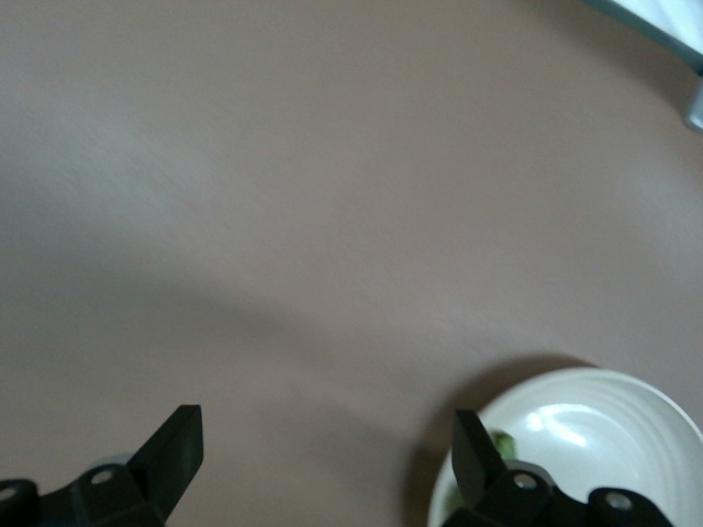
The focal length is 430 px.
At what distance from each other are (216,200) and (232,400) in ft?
0.41

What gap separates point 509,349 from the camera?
11.33 inches

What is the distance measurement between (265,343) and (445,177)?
160 mm

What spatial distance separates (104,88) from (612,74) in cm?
33.9

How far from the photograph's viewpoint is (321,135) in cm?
27.6

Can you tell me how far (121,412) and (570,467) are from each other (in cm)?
29.4

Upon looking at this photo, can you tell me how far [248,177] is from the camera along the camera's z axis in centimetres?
27.0

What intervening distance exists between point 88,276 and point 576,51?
0.36m

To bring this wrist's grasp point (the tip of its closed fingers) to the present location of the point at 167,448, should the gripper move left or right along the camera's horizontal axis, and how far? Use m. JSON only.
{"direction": "left", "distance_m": 0.045}

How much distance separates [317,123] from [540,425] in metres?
0.25

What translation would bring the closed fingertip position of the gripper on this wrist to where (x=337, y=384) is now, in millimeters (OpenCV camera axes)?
(-1, 13, 111)

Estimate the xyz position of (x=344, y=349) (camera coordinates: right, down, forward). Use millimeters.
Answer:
(-7, 53, 276)

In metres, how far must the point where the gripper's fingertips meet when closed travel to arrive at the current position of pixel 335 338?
0.11

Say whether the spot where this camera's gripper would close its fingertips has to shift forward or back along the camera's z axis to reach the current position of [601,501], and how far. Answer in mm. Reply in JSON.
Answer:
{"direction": "back", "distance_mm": 69}

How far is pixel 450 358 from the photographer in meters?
0.28

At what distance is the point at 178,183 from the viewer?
0.871 feet

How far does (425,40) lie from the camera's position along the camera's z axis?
0.932ft

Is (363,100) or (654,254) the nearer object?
(363,100)

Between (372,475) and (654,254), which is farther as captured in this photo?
(654,254)

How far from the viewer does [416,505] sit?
280 millimetres

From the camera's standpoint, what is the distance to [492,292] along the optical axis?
11.30 inches

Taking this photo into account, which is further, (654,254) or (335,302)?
(654,254)

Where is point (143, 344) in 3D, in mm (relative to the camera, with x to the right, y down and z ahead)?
(-131, 47, 262)

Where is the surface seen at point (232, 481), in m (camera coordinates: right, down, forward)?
(-0.078, 0.135, 0.268)

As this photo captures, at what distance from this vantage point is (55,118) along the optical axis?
0.844 feet
